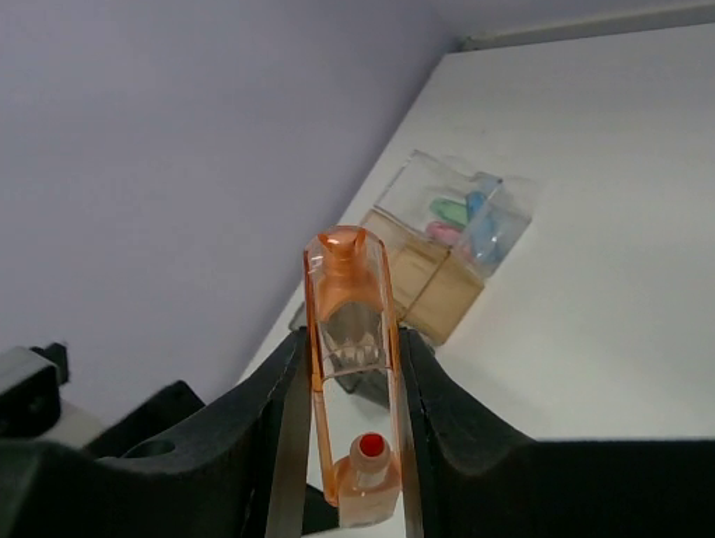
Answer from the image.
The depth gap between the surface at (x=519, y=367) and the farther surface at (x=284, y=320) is 314 mm.
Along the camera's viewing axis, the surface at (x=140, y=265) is 703 mm out.
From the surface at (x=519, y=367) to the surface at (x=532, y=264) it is 103 mm.
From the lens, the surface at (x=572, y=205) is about 507 mm away.
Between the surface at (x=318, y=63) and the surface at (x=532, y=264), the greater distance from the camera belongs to the surface at (x=318, y=63).
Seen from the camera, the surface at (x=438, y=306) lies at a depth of 514 mm.
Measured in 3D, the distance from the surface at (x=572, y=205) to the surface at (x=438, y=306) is 156 mm.
